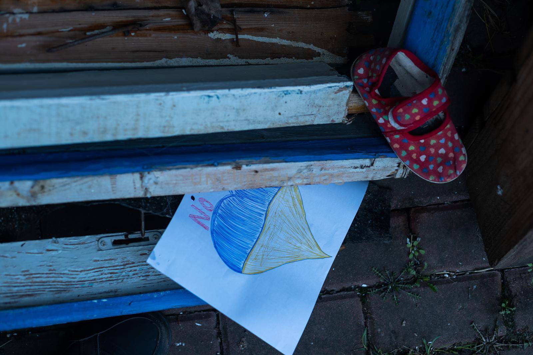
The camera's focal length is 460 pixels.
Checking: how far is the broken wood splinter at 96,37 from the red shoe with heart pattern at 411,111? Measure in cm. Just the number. 35.9
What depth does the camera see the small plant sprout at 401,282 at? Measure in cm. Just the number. 70.7
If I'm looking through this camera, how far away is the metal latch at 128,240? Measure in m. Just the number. 0.593
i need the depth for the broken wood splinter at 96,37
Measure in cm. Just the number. 52.1
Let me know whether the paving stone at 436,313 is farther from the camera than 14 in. Yes
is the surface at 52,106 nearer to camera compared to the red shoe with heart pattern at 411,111 Yes
